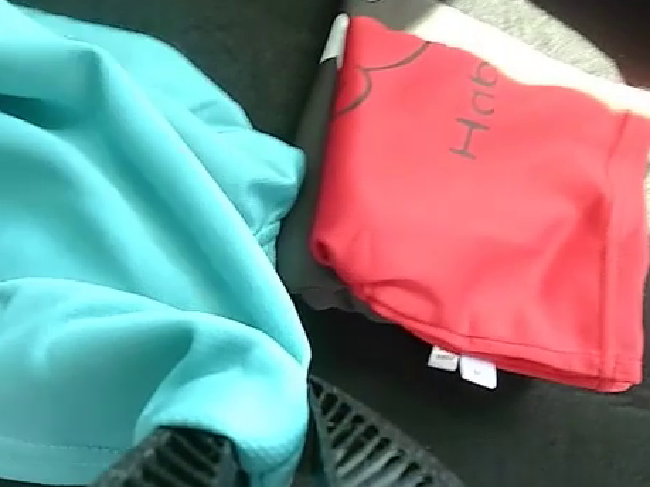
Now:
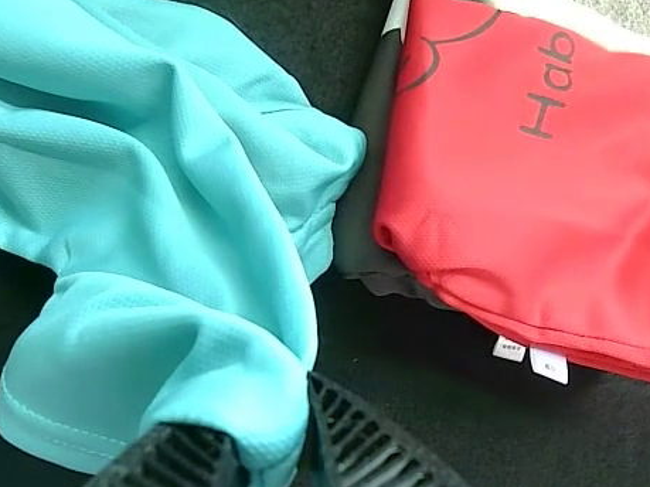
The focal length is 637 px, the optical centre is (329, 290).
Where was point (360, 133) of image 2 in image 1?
[302, 153]
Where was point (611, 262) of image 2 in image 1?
[533, 274]
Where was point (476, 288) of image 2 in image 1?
[407, 298]
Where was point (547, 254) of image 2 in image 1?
[473, 267]
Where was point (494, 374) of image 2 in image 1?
[430, 384]
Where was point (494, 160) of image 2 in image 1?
[424, 180]
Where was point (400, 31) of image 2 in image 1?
[336, 60]
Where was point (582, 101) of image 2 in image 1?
[506, 126]
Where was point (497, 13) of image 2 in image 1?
[426, 43]
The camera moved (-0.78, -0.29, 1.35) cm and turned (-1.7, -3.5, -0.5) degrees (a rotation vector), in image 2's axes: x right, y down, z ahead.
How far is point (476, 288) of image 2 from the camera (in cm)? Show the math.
Match in image 1: (407, 298)
Lens distortion: small
With the camera's turn undone = (407, 298) rotated by (1.7, 3.5, 0.5) degrees = (447, 280)
Shift in x = 447 - 476 = -29 px
Pixels from centre = 447 - 329 = 118 px
Depth = (focal length · move right - pixels from centre · move ahead) / shift = (637 · (-0.78) - 118 · 1.35) / (-29) = (-496.86 - 159.3) / (-29) = -656.16 / (-29) = 22.6 cm
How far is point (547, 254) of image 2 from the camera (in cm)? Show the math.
Match in image 1: (473, 267)
Lens distortion: small
With the camera's turn undone = (473, 267) rotated by (1.7, 3.5, 0.5) degrees = (515, 249)
Shift in x = 515 - 547 = -32 px
Pixels from centre = 515 - 329 = 186 px
Depth = (focal length · move right - pixels from centre · move ahead) / shift = (637 · (-0.78) - 186 · 1.35) / (-32) = (-496.86 - 251.1) / (-32) = -747.96 / (-32) = 23.4 cm
